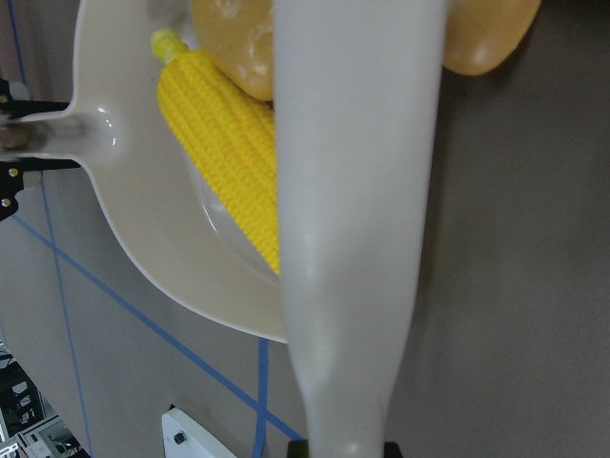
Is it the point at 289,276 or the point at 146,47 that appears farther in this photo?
the point at 146,47

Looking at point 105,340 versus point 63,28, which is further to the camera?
point 105,340

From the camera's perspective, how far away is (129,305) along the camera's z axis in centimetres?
47.7

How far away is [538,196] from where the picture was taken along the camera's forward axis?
177 mm

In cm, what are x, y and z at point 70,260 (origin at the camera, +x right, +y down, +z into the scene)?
(-30.0, 4.2, 56.1)

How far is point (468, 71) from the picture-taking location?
0.159m

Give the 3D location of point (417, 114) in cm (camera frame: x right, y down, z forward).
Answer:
(2.9, -3.0, 11.6)

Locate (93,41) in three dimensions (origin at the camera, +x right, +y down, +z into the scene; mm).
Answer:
(-124, -109, 257)

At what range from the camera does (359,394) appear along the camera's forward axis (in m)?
0.123

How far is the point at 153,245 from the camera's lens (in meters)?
0.283

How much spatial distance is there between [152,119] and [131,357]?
330 mm

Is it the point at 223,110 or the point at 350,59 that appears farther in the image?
the point at 223,110

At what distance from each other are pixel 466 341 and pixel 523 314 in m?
0.033

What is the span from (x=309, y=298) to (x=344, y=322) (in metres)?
0.012

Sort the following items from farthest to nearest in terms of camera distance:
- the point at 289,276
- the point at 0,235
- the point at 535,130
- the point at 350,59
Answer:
1. the point at 0,235
2. the point at 535,130
3. the point at 289,276
4. the point at 350,59

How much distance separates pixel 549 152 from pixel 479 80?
3.9 cm

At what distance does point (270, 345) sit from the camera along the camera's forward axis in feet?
1.069

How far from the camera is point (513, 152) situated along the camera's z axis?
17.8 centimetres

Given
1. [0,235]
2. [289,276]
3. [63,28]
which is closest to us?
[289,276]

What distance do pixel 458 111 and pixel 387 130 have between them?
0.296ft

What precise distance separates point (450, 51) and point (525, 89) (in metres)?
0.037

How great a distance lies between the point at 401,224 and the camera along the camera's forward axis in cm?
12.0

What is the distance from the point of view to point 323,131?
0.372 feet
